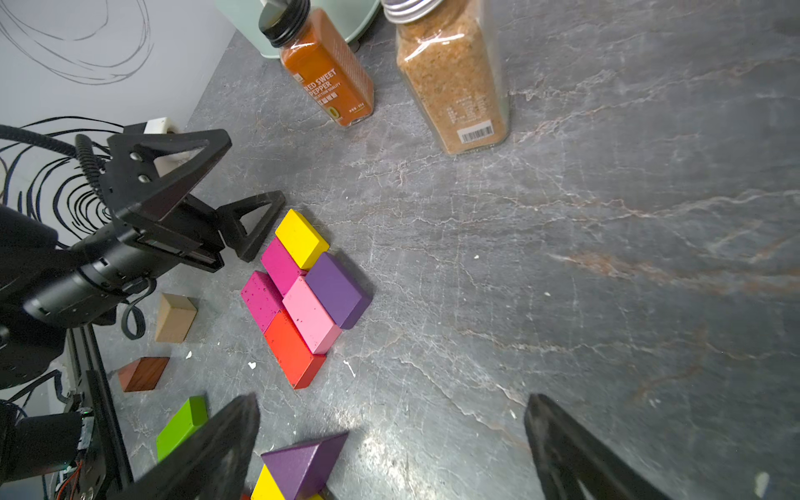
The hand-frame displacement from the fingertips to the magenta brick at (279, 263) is 110 mm to the left, 44 mm down and 172 mm forward.
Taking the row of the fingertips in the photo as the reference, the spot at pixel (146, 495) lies below it.
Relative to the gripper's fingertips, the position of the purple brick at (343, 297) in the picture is higher.
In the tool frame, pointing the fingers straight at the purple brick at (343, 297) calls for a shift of 40 mm to the left and 41 mm down.
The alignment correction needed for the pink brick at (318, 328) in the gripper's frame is 60 mm to the left and 64 mm down.
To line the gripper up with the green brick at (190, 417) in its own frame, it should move 196 mm to the left and 169 mm down.
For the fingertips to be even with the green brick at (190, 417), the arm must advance 110 mm.
